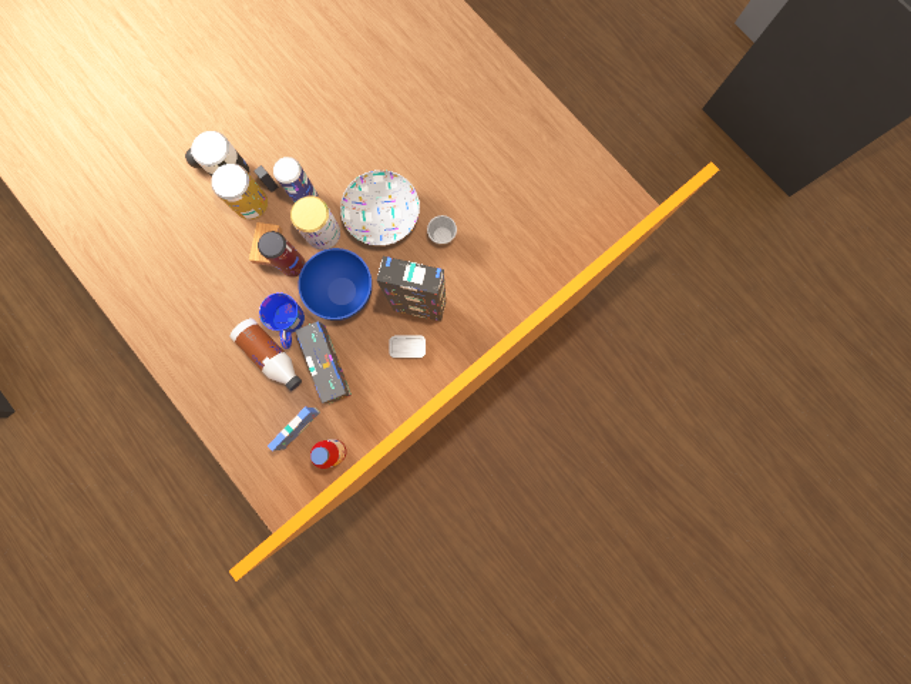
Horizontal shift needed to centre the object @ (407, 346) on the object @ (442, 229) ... 24.7 centimetres
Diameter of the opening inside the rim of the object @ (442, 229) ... 5.5 centimetres
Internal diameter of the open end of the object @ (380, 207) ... 15.9 centimetres
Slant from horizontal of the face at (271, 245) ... 0°
